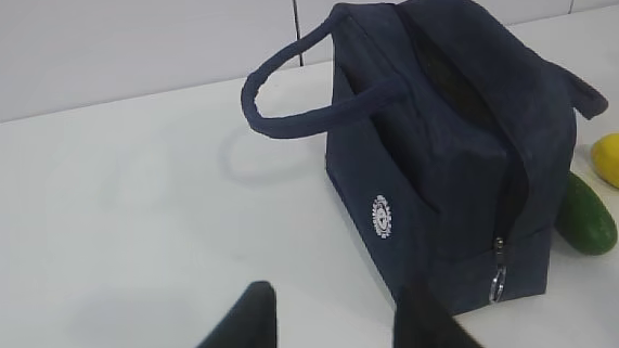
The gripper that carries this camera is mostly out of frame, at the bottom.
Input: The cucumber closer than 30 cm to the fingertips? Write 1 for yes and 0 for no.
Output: 0
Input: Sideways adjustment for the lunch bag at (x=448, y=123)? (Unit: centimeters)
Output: 7.5 to the right
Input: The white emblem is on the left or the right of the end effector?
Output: right
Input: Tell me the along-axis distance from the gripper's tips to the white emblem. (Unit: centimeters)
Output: 29.1
